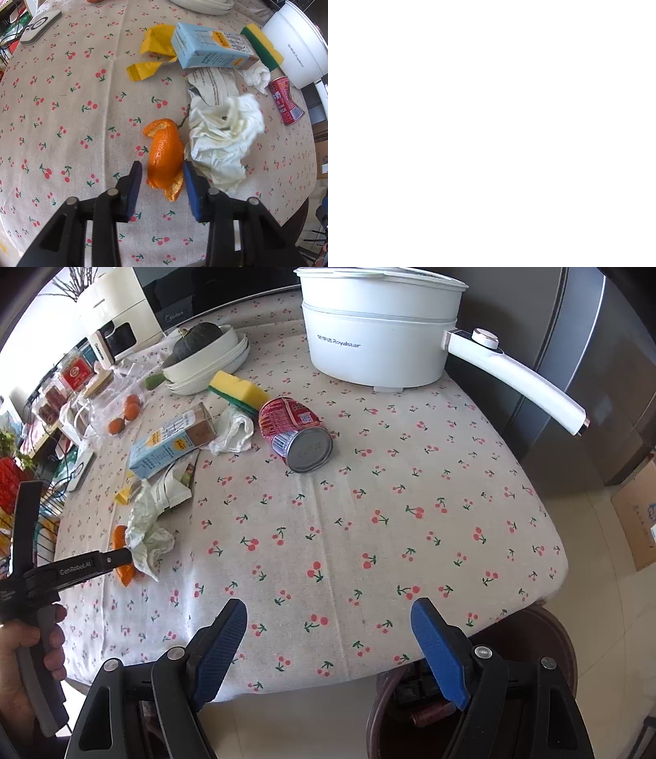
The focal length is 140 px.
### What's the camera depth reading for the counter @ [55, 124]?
0.117 metres

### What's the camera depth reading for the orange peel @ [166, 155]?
0.112 metres

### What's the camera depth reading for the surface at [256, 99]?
0.177 metres

